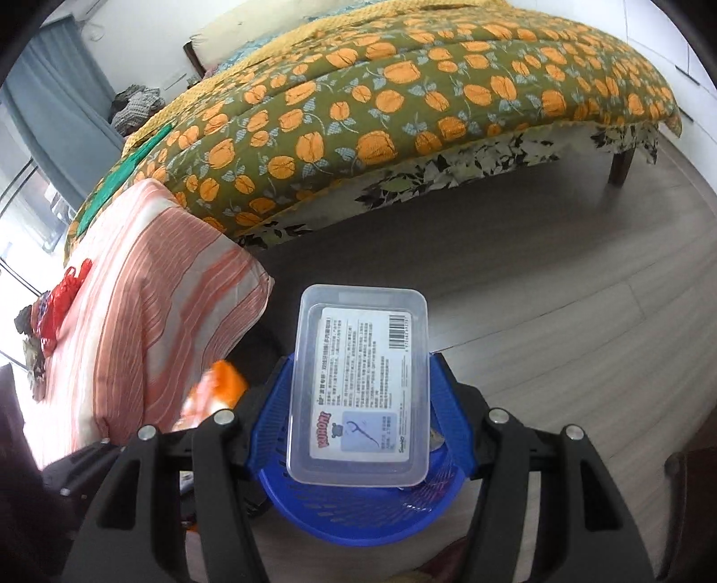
Which one is more distant from the lens: the wooden floor at column 583, row 292 or the pink striped pillow at column 148, row 315?
=> wooden floor
Which is further off, pixel column 506, row 211 or pixel column 363, row 422?
=> pixel column 506, row 211
Please report the distance between the lens and pixel column 433, row 179. Use mm. Digits only.
=> 493
Work out how much farther pixel column 444, row 74 lies from the camera than pixel column 474, row 436 does. Use mm. Digits only.
=> 211
What depth would a depth sensor at the camera report for pixel column 317, row 461? Use mm. Digits only.
=> 97
